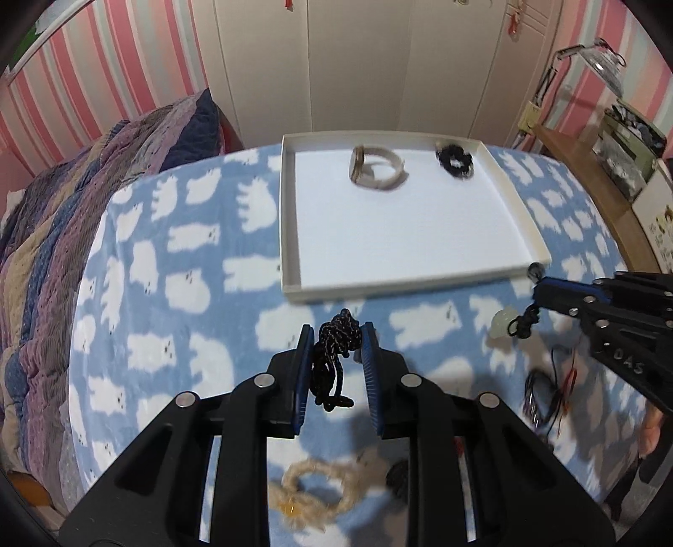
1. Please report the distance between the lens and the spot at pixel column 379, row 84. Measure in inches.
Approximately 33.9 in
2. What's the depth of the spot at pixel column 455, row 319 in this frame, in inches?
Approximately 9.7 in
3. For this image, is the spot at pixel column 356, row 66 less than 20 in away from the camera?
No
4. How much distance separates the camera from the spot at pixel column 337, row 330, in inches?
Approximately 4.7 in
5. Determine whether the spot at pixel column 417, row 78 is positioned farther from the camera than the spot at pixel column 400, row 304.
Yes
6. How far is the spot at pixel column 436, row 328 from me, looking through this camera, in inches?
Approximately 9.5 in
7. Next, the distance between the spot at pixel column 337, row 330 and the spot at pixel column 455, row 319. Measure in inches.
Approximately 7.0 in
